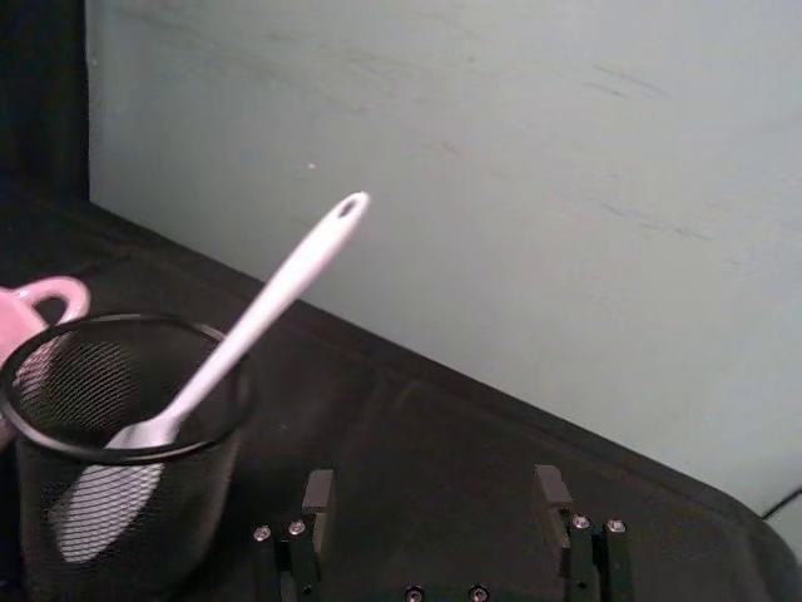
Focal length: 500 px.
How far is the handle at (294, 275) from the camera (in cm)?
21.8
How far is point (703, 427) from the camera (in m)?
0.717
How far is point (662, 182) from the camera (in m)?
0.612
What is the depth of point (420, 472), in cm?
33.9
